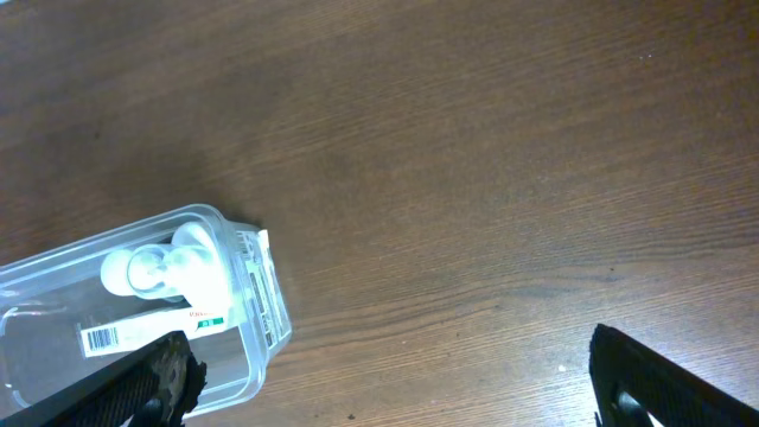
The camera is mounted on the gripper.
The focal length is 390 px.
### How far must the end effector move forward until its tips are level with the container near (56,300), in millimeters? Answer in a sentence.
The container near (56,300) lies ahead of the gripper tips, along the gripper axis, by 228mm.

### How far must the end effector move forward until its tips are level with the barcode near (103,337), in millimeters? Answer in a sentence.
The barcode near (103,337) lies ahead of the gripper tips, along the gripper axis, by 162mm.

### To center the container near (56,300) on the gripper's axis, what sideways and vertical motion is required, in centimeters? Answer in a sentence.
To center the container near (56,300) on the tool axis, the gripper moves 31.3cm to the left and 16.1cm down.

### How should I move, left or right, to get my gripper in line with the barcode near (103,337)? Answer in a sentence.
Compared with the jaws, the barcode near (103,337) is off to the left.

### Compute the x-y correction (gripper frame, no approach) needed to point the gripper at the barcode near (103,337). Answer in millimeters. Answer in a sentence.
The sideways and vertical offset from the gripper's axis to the barcode near (103,337) is 219mm to the left and 146mm down.

